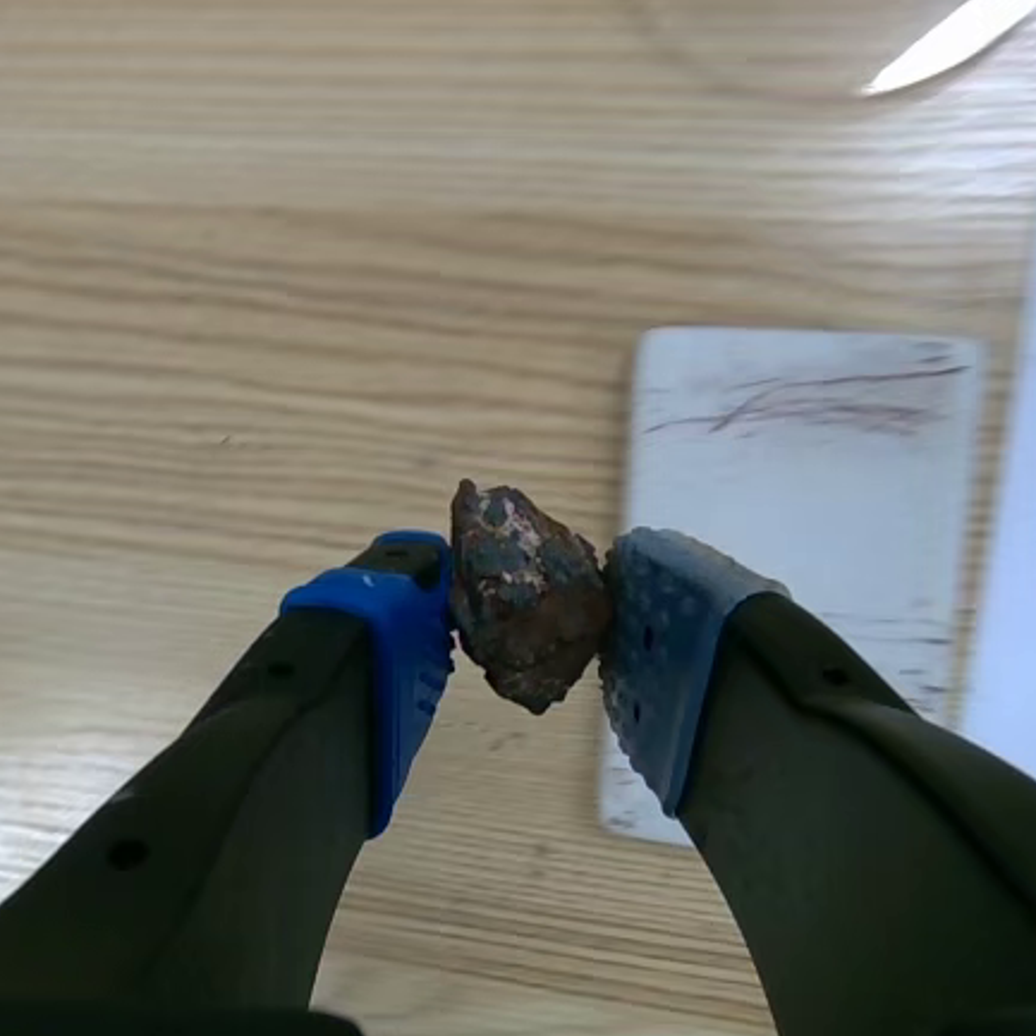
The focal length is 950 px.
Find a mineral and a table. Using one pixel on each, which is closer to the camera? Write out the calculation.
Mineral: pixel (525, 596), depth ≈ 12.5 cm
Table: pixel (37, 305), depth ≈ 21.5 cm
Comparison: 12.5 < 21.5
Answer: mineral
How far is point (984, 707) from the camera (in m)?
0.18
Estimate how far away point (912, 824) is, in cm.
8.0
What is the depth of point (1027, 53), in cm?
17.0
